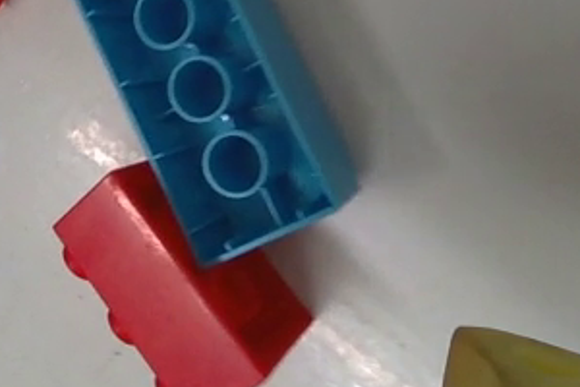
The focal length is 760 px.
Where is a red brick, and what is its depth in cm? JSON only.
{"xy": [184, 295], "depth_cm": 14.1}
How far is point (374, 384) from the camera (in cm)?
15.9
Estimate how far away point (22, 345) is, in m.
0.196
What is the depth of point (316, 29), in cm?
16.0
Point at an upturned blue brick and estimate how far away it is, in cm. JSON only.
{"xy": [213, 84], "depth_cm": 14.9}
